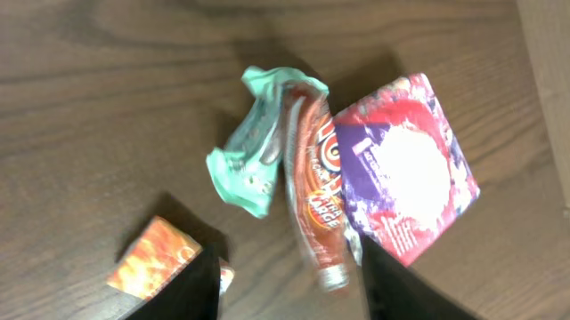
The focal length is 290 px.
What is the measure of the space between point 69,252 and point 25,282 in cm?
3.2

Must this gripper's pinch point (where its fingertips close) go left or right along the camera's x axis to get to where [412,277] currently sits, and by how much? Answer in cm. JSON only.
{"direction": "right", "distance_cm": 3.0}

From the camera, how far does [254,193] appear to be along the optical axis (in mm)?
213

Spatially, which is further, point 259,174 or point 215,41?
point 215,41

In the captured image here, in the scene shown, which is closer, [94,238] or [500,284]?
[94,238]

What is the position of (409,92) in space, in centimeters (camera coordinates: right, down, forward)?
(10.3, -5.5, 23.4)

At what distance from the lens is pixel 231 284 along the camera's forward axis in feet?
0.800

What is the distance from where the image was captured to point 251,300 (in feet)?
0.817

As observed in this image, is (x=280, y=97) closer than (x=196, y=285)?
No

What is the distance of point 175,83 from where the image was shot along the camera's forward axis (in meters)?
0.232

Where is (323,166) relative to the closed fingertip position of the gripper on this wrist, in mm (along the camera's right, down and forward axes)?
(25, -30, 77)

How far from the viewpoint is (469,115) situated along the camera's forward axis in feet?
1.068

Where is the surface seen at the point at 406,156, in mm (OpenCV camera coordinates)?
(95, -1, 221)

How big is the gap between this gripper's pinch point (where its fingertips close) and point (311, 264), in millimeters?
185

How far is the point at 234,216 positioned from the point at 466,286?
27.7 centimetres

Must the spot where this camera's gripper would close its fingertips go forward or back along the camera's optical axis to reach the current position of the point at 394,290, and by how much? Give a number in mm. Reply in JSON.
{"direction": "back", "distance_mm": 30}

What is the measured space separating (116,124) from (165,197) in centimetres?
6.7

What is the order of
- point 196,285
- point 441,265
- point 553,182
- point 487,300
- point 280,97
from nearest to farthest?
point 196,285 < point 280,97 < point 441,265 < point 487,300 < point 553,182

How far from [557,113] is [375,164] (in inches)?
12.27

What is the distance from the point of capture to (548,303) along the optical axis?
1.191 ft

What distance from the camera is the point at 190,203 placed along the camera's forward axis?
0.234 metres

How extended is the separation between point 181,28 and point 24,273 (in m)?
0.213

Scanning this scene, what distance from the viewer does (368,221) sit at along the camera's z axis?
223 mm

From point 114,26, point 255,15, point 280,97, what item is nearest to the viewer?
point 280,97

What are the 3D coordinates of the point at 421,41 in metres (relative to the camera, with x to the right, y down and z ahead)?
(0.149, -0.126, 0.306)

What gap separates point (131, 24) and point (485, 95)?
0.372 meters

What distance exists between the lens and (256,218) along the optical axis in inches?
9.88
